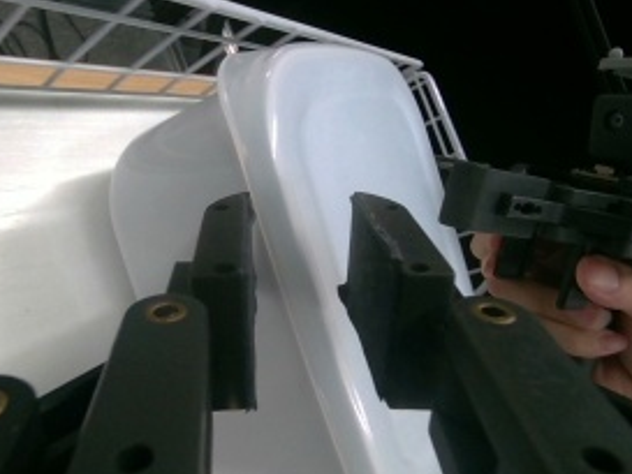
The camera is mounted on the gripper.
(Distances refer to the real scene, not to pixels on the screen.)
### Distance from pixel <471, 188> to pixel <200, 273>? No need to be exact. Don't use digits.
Five inches.

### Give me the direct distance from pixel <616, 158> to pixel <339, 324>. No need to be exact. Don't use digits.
Seven inches.

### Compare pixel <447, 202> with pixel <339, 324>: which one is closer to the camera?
Pixel <339, 324>.

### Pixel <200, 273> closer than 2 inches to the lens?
No.

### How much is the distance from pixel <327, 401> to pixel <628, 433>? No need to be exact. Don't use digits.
Four inches.

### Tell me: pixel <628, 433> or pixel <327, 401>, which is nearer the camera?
Pixel <628, 433>.

